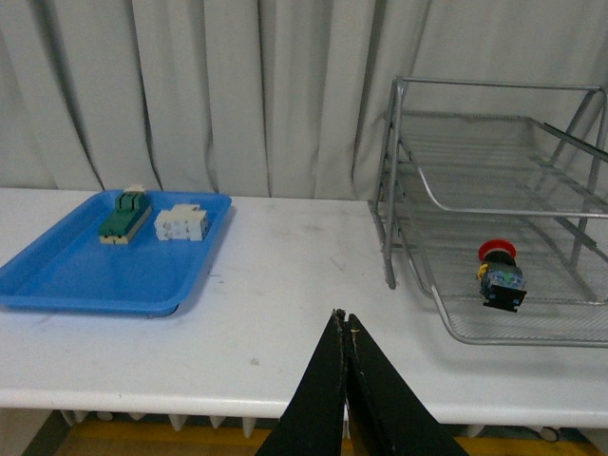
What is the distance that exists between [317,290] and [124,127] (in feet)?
1.515

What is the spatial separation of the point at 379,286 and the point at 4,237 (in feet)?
2.004

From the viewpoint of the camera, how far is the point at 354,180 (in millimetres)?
742

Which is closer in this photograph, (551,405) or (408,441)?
(408,441)

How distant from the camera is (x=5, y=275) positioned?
491 millimetres

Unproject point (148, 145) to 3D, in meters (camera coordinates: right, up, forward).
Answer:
(-0.293, 0.166, 0.712)

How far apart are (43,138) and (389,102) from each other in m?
0.622

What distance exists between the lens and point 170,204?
0.711m

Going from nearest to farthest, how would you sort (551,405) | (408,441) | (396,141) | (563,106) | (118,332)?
(408,441)
(551,405)
(118,332)
(396,141)
(563,106)

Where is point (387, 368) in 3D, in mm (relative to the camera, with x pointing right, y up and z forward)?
(17, -28, 78)

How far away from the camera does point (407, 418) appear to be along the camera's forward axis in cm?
6.5

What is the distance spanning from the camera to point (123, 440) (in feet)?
3.123

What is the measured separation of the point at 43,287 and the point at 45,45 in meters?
0.394

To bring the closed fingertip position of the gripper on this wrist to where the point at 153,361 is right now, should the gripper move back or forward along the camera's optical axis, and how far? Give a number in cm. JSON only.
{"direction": "forward", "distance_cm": 30.9}

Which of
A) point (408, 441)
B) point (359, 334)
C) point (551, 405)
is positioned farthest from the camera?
point (551, 405)

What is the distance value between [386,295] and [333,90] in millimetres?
343

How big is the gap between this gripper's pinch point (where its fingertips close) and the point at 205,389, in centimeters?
33.1

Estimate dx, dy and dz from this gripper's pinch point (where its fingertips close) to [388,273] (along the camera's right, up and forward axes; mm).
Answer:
(113, -36, 450)

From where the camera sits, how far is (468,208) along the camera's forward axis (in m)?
0.398

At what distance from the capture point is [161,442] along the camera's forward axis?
954mm

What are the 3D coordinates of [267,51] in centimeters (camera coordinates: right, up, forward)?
(-5.9, 29.5, 61.2)

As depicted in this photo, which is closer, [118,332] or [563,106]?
[118,332]

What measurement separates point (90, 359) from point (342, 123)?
50.6cm

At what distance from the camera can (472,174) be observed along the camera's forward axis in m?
0.686

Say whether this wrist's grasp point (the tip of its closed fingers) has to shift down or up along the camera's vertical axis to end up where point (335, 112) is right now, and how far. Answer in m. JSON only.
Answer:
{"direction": "up", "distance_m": 0.227}

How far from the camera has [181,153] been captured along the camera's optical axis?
0.704 m

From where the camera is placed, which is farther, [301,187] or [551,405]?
[301,187]
